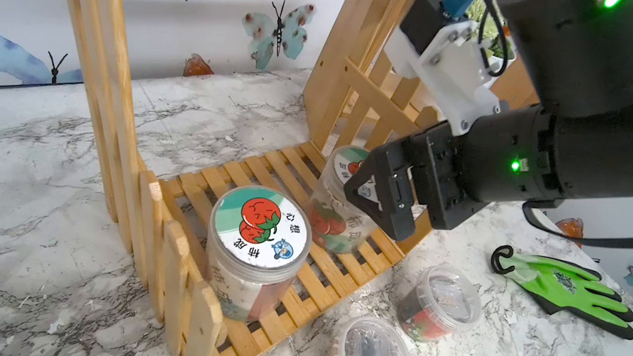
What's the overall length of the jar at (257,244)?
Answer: 113 mm.
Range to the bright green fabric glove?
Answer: 485 mm.
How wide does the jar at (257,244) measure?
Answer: 75 mm.
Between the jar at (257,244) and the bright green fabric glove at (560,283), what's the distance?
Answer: 505 mm.
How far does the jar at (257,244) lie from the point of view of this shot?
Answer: 240 mm.
